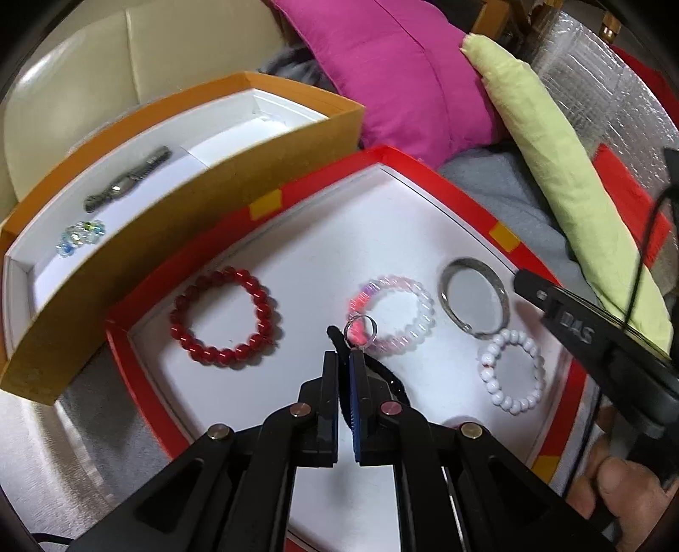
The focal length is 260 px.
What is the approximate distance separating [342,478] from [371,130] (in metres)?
0.287

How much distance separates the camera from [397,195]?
0.711ft

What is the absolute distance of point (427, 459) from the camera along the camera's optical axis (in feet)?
0.186

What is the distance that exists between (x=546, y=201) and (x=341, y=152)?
1.093 ft

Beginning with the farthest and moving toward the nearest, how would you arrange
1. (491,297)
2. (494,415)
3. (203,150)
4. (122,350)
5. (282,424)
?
(203,150) > (491,297) > (494,415) > (122,350) > (282,424)

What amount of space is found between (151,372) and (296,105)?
264mm

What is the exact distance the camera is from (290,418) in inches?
2.99

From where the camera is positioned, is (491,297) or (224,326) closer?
(224,326)

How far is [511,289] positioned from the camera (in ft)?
0.613

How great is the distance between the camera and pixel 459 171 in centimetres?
28.2

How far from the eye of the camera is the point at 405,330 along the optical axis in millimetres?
156

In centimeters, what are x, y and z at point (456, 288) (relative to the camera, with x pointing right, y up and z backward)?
(8.6, 0.3, -17.8)

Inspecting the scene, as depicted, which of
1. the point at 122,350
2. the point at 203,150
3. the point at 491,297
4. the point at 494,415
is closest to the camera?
the point at 122,350

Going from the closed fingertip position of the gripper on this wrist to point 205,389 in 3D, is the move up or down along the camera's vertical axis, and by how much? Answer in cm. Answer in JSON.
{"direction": "down", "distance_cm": 1.9}

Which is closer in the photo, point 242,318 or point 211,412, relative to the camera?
point 211,412

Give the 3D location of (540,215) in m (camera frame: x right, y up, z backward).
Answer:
(0.298, 0.112, -0.289)

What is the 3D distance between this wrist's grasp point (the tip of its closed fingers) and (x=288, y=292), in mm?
53

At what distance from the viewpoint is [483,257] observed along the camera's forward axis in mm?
199

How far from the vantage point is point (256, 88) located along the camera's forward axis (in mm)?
245

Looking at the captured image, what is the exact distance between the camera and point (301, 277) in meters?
0.163

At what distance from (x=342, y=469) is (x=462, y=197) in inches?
8.62

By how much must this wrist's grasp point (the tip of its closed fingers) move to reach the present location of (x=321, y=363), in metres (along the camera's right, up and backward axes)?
(-0.009, -0.005, -0.009)

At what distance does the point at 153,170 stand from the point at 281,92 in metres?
0.165

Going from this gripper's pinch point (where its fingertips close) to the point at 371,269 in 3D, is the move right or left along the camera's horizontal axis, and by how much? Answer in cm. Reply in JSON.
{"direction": "right", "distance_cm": 2.2}

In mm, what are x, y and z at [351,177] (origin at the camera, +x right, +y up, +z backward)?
(11, 99, -212)

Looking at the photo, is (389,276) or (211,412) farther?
(389,276)

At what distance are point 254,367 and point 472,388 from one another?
0.133 m
